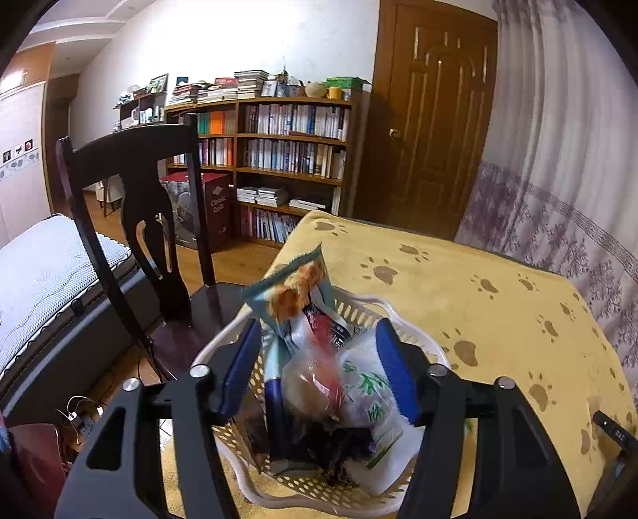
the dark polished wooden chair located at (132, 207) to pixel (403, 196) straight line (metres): 1.63
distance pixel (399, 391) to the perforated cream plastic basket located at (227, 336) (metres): 0.12
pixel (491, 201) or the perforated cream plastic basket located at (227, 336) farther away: pixel (491, 201)
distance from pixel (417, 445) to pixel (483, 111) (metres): 1.86
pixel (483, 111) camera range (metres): 1.14
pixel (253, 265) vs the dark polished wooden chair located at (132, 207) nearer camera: dark polished wooden chair located at (132, 207)
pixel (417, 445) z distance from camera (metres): 0.10
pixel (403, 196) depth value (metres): 1.64
